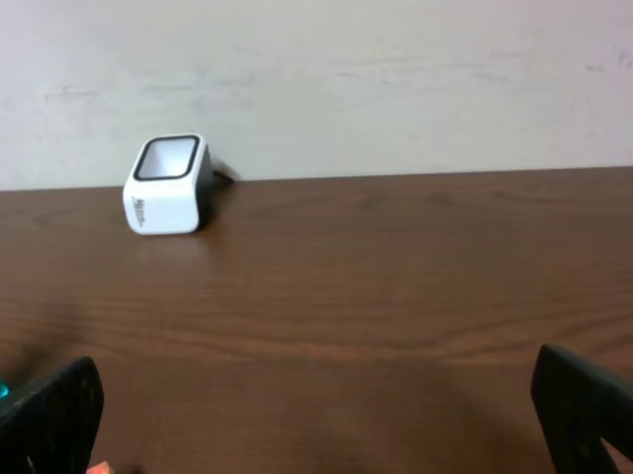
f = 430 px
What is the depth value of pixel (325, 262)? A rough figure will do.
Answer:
approx. 17 inches
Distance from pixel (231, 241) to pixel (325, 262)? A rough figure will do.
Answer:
approx. 5 inches
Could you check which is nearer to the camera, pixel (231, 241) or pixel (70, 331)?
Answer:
pixel (70, 331)
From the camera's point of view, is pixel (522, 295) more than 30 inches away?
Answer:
nope
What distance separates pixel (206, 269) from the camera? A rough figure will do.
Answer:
approx. 17 inches
